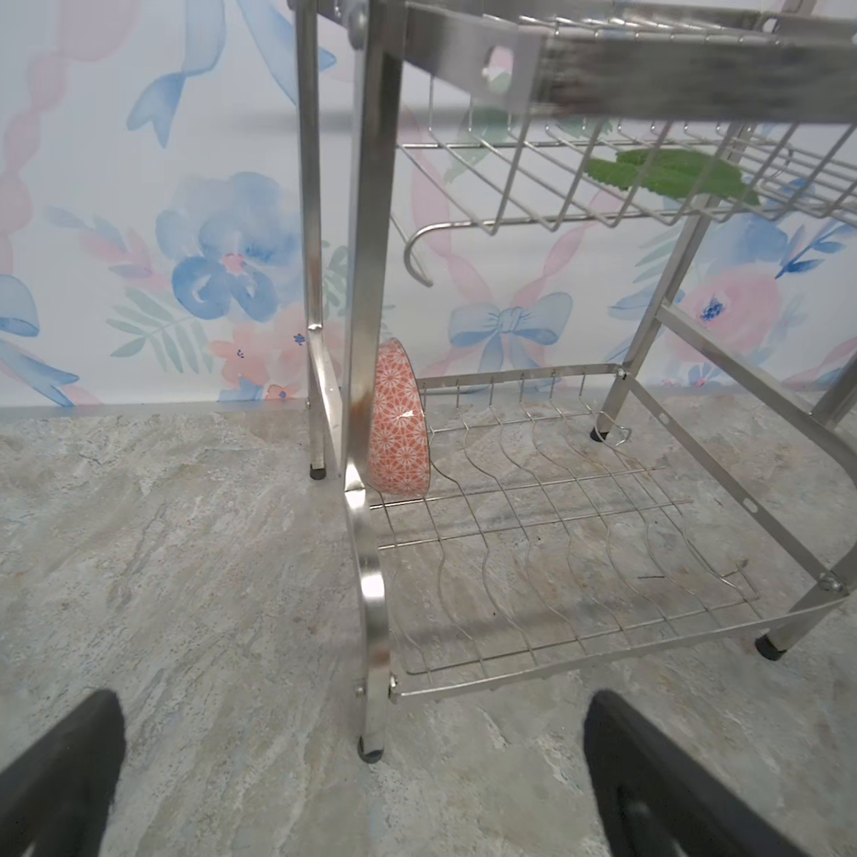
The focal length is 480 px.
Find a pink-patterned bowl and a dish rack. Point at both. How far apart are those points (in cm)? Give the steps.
Pink-patterned bowl: at (401, 465), depth ≈ 33.1 cm
Dish rack: at (543, 569), depth ≈ 40.3 cm
Offset in the image plane ≈ 15.2 cm
Depth offset = 40.3 - 33.1 = 7.2 cm
Distance = √(offset in the image plane² + depth offset²) = √(15.2² + 7.2²) = 16.8 cm
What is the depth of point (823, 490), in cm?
48.8
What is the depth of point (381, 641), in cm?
22.4
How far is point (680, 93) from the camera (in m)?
0.10
